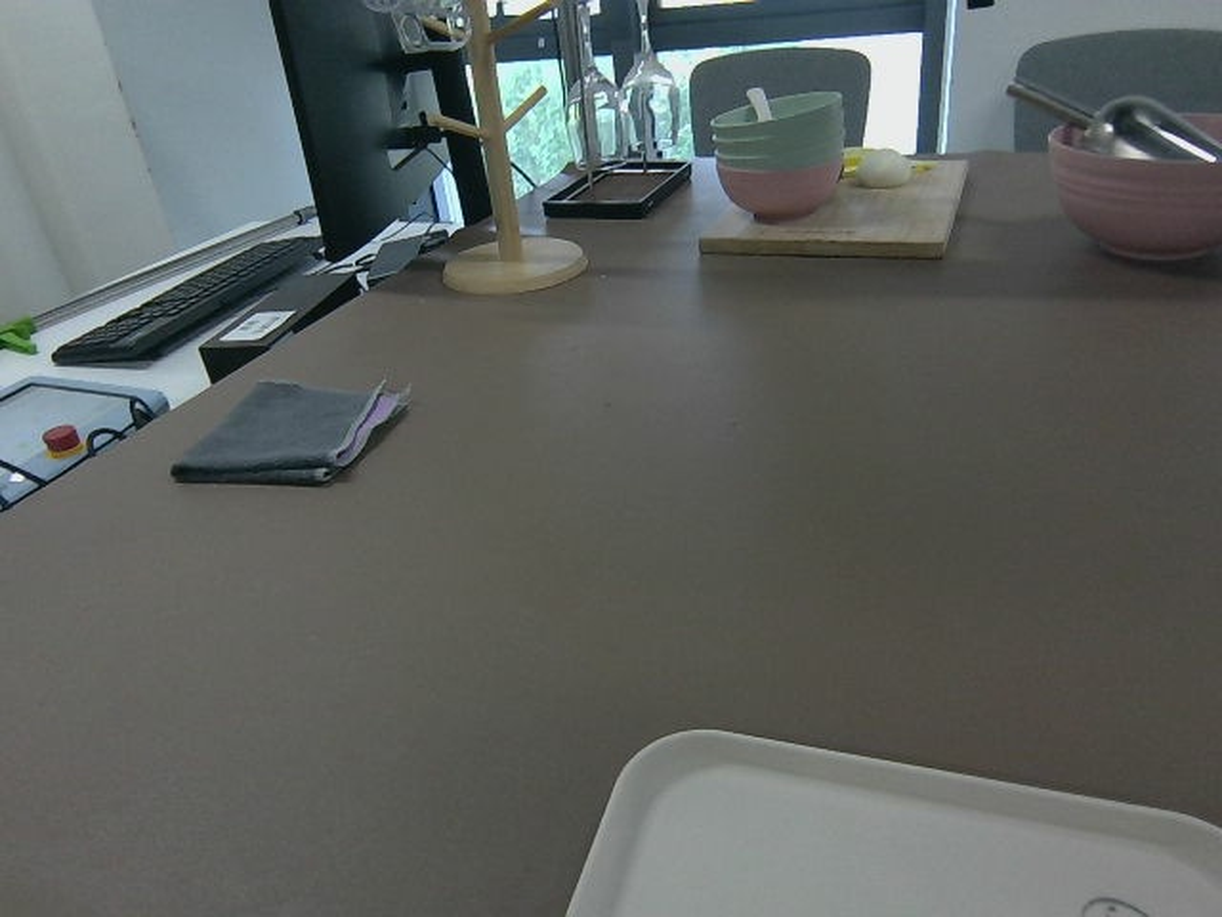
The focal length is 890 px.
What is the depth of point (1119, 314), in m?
0.68
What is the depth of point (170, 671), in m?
0.43
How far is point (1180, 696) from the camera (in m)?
0.35
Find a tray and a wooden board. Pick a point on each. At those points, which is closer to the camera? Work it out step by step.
Tray: pixel (722, 822), depth: about 32.3 cm
Wooden board: pixel (905, 220), depth: about 88.3 cm
Comparison: 32.3 < 88.3
Closer: tray
